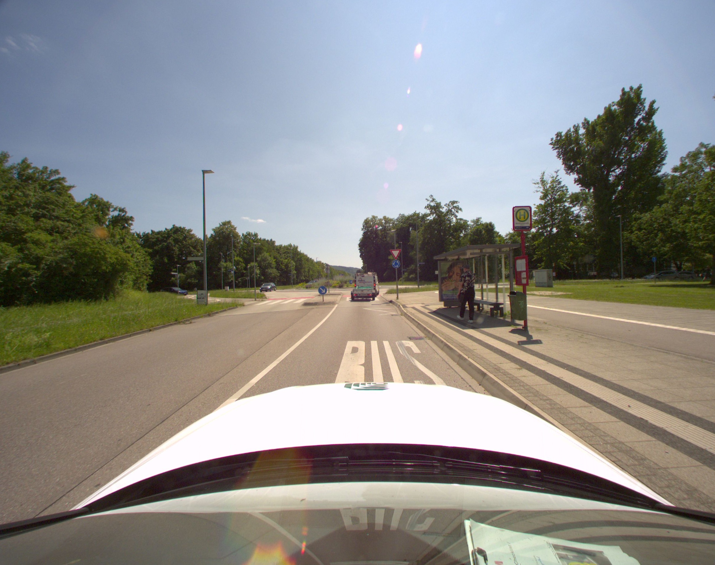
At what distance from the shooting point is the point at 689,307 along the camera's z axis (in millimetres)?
8452

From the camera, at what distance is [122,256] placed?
1972cm

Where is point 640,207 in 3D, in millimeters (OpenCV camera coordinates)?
(47923, -12523, 46183)

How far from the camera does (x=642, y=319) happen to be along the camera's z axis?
712 centimetres

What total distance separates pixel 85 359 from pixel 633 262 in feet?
247

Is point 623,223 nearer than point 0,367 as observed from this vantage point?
No

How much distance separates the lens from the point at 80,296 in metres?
18.8

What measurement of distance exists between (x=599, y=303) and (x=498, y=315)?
522cm

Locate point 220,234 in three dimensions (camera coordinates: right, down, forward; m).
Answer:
(-37.43, -12.07, 70.60)

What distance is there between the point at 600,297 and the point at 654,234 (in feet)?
60.6

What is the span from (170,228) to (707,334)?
3387 inches

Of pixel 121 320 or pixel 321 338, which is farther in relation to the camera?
pixel 121 320

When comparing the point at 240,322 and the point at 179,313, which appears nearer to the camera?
the point at 240,322

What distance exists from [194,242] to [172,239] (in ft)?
15.6

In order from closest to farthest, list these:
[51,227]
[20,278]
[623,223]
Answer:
[20,278] → [51,227] → [623,223]

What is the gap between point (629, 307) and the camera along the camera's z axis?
30.5 feet

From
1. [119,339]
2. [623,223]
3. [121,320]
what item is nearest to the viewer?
[119,339]

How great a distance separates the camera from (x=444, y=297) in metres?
12.3

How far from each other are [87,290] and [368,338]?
75.9 ft

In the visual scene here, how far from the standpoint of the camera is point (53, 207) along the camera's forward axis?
19.7 meters

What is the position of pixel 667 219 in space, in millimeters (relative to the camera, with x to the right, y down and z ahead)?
(26845, -5332, 23567)

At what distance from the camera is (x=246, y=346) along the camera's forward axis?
21.5ft

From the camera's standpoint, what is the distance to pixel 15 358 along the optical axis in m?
5.87
